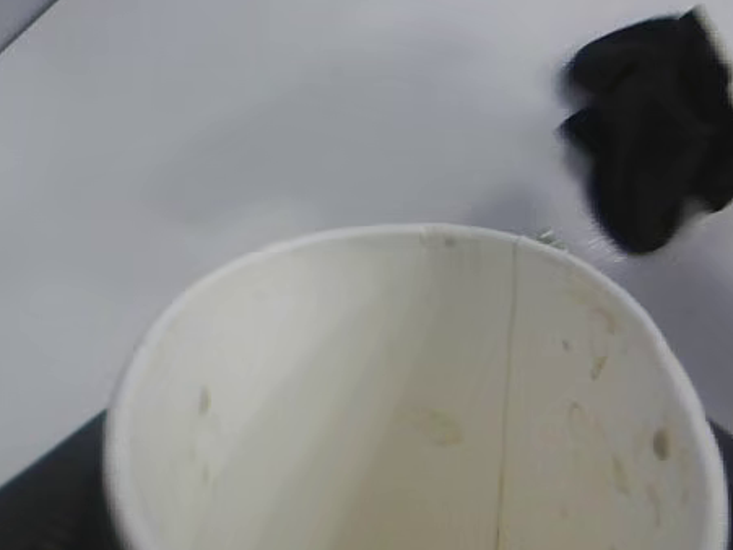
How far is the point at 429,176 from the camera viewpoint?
1.408ft

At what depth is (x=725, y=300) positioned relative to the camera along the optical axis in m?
0.395

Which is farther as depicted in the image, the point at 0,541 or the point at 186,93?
the point at 186,93

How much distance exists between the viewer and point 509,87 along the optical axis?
447mm

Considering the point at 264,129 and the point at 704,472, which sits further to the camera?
the point at 264,129

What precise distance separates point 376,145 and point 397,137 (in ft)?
0.039

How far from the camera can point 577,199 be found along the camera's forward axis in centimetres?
42.9

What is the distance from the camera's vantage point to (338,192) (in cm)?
43.1

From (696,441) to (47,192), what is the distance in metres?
0.384

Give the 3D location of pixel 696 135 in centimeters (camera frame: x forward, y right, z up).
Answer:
(37.5, 15.0, 6.3)

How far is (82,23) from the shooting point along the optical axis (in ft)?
1.512

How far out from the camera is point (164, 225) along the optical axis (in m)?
0.424

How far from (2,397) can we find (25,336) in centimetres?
2.9

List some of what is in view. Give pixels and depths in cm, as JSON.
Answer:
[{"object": "rag", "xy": [665, 132], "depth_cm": 37.6}]

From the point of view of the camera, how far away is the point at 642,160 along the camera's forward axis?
1.230ft

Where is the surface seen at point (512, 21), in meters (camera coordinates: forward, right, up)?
(0.461, 0.081, 0.140)

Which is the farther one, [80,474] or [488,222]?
[488,222]

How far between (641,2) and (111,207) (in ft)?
1.001
